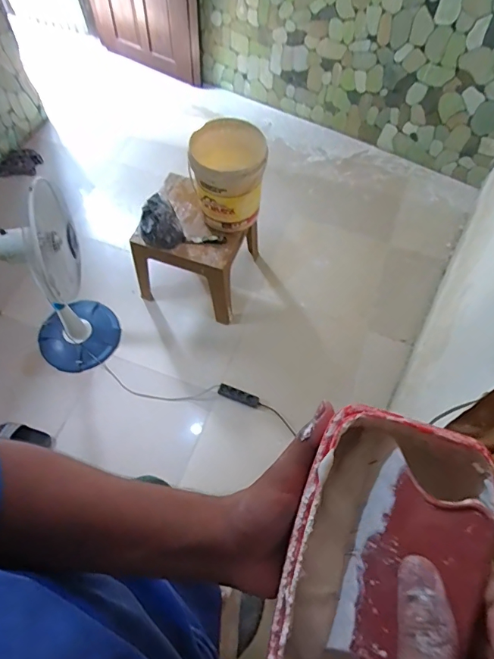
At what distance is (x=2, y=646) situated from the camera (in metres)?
0.187

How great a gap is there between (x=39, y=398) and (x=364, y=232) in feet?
6.516

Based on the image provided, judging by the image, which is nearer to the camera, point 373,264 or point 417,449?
point 417,449

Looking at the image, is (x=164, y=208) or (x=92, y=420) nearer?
(x=164, y=208)

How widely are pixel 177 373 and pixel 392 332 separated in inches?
45.71

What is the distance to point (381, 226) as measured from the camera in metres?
2.444

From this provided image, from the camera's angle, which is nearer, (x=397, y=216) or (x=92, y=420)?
(x=92, y=420)

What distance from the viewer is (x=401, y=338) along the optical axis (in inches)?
90.89

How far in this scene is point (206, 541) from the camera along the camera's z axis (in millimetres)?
287

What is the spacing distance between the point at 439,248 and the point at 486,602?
2.550 meters

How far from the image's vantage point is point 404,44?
2.308 metres

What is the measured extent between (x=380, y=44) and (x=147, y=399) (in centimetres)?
230.1

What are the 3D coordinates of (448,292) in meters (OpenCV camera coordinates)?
(0.989, -0.184, 2.098)

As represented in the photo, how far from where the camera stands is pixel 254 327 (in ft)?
7.206

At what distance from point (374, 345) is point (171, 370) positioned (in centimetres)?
107.2

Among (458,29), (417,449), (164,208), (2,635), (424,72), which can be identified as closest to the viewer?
(2,635)

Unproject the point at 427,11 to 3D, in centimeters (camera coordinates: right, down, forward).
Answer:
(90.5, -159.2, 213.8)

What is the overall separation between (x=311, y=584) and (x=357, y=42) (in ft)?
9.425

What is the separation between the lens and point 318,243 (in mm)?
2539

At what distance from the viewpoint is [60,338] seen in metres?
2.123

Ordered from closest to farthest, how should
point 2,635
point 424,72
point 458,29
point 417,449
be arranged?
point 2,635 < point 417,449 < point 458,29 < point 424,72

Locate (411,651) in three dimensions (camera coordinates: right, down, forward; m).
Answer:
(0.064, 0.125, 0.166)

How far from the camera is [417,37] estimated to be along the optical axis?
7.424ft
